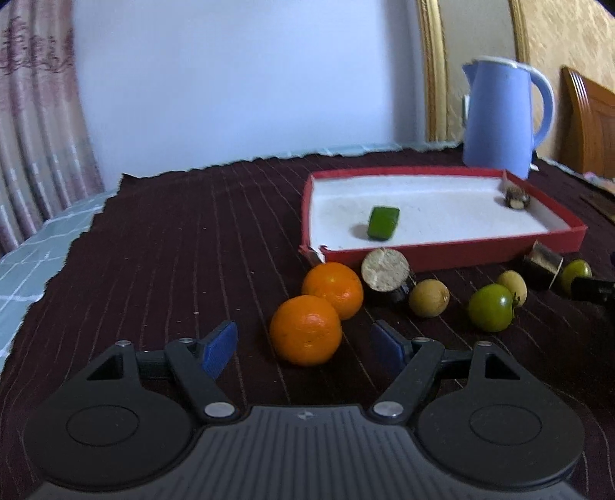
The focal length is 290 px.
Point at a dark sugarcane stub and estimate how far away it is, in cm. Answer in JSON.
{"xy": [387, 275], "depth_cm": 19.5}
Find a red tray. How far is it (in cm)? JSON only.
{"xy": [454, 255], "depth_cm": 22.1}
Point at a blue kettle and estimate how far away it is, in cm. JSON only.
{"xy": [502, 119], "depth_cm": 39.7}
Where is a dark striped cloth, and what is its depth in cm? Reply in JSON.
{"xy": [173, 239], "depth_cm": 33.7}
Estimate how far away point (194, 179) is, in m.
0.558
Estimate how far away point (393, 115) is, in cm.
83.7
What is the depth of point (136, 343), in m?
0.194
